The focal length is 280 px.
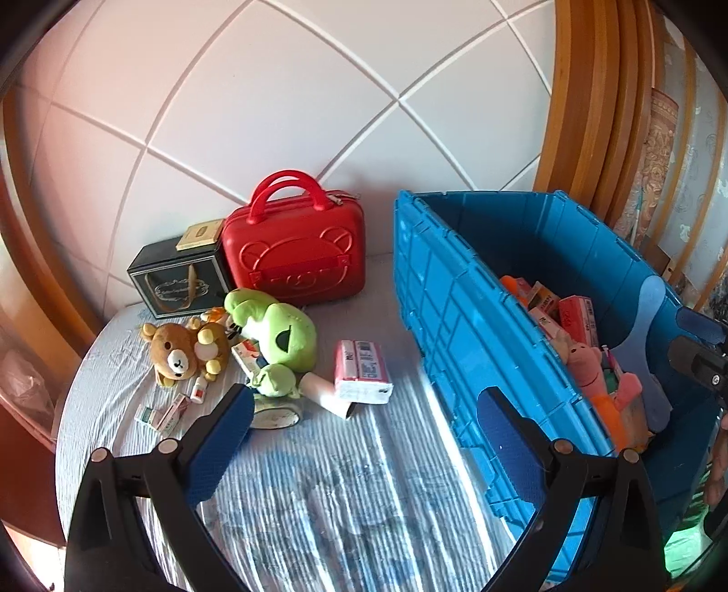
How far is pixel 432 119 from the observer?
1.817ft

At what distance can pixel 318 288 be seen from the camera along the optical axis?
23.98 inches

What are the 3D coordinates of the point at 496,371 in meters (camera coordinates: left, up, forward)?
(-0.126, -0.060, 0.240)

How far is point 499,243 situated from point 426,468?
0.456 m

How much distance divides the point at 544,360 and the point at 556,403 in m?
0.038

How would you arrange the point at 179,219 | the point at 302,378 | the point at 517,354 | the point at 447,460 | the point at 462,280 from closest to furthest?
1. the point at 517,354
2. the point at 462,280
3. the point at 447,460
4. the point at 302,378
5. the point at 179,219

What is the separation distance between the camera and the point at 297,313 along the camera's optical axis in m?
0.464

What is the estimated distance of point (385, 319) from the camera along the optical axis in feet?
2.056

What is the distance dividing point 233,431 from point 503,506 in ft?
1.120

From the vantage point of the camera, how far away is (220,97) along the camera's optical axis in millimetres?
409

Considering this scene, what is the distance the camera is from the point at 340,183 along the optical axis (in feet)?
2.079

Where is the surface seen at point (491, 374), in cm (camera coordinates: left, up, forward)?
(-12.7, -6.6, 25.2)

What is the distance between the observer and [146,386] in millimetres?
483

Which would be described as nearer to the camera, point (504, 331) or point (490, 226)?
point (504, 331)

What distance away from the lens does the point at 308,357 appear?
48.5 cm

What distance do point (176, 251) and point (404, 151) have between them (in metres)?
0.596

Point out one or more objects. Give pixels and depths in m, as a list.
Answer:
- brown bear plush [182, 353]: 0.451 m
- green frog plush [278, 335]: 0.445 m
- pink tissue pack [362, 371]: 0.436 m
- blue plastic crate [460, 319]: 0.299 m
- red bear-face case [298, 255]: 0.540 m
- dark gift box [180, 280]: 0.555 m

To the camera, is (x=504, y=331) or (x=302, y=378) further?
(x=302, y=378)
